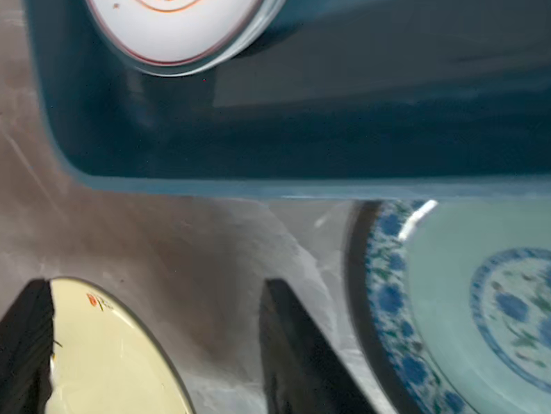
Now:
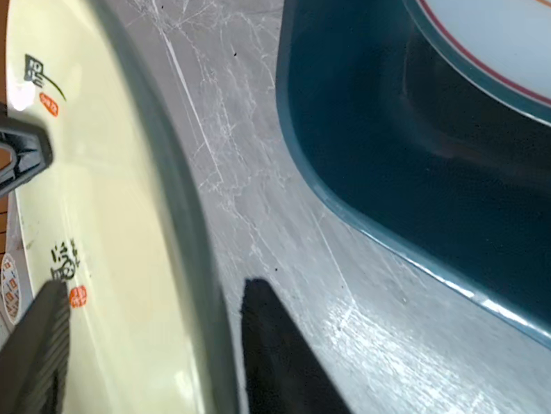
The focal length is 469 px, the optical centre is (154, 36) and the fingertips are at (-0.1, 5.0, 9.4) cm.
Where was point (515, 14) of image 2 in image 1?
[149, 22]
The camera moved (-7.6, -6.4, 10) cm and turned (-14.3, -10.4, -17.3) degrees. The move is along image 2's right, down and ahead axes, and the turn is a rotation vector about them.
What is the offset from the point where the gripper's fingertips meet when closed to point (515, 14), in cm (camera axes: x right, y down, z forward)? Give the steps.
Same point in image 1: (149, 22)
Lens distortion: small
With the camera's turn undone = (149, 22) rotated by (14.3, 10.4, 17.3) degrees = (259, -86)
Shift in x = 259 − 515 = -256 px
Pixels from centre = 259 − 154 = 105 px
Depth = (focal length × move right − pixels from centre × move ahead) / shift = (469 × (-7.6) − 105 × 10) / (-256) = (-3564.4 − 1050) / (-256) = -4614.4 / (-256) = 18.0 cm
Right of the camera = (x − centre x) × depth / focal length = (515 − 154) × 18.0 / 469 = 13.9 cm
Down from the camera = (y − centre y) × depth / focal length = (14 − 36) × 18.0 / 469 = -0.8 cm
From the fingertips = (right, down, depth) − fingertips = (13.9, -0.8, 18.0) − (-0.1, 5.0, 9.4) = (14.0, -5.8, 8.6) cm
Is that point where the fingertips would close? no
